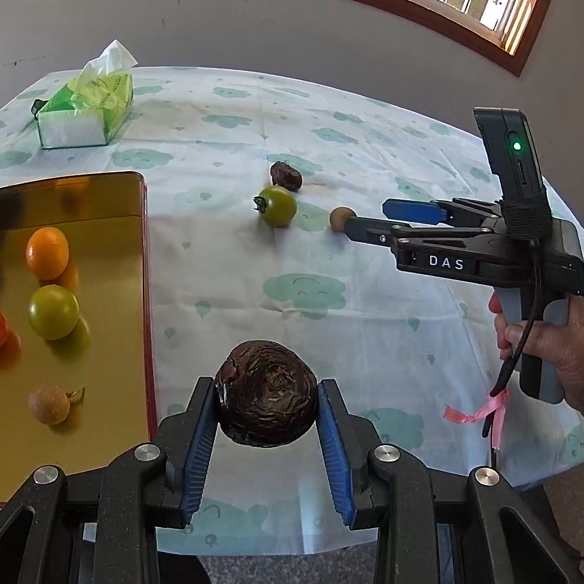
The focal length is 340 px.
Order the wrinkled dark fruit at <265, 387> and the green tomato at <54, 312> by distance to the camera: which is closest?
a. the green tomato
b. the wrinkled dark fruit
b

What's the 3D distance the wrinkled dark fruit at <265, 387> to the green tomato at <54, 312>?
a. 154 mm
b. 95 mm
a

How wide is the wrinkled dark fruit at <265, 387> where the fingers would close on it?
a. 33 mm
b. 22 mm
a

